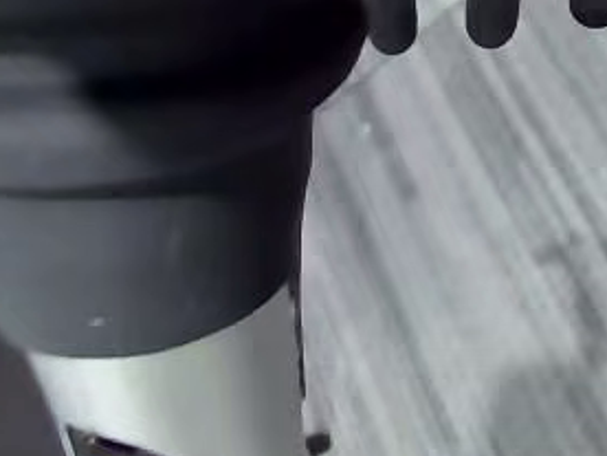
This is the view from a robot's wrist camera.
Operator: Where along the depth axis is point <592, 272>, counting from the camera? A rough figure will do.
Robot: 577 mm
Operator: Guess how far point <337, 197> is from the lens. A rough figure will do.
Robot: 729 mm
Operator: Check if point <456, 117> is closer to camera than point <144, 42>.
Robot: no
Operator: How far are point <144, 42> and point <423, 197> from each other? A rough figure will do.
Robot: 627 mm
